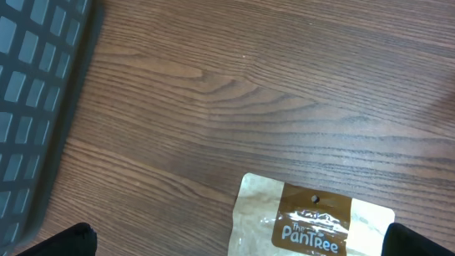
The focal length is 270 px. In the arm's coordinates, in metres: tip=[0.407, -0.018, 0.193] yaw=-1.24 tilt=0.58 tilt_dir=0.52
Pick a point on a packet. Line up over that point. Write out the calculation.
Packet: pixel (306, 238)
Going straight down, the gripper lands at: (257, 196)
Error right in the picture ≈ 0.049 m
Error up in the picture ≈ -0.039 m
Picture right, in the arm's axes = (cos(yaw), sin(yaw)) = (cos(-1.24), sin(-1.24)) = (0.325, -0.946)
Picture up, in the arm's axes = (-sin(yaw), cos(yaw)) = (0.946, 0.325)
Move = error right · picture right + error up · picture up = 0.049 · (0.325, -0.946) + (-0.039) · (0.946, 0.325) = (-0.021, -0.059) m
Goal = tip + move = (0.407, -0.018) + (-0.021, -0.059) = (0.386, -0.077) m
Distance to move = √((-0.021)² + (-0.059)²) = 0.063 m
Lined up before the move (within 0.02 m)? 0.063 ≥ 0.02, so no
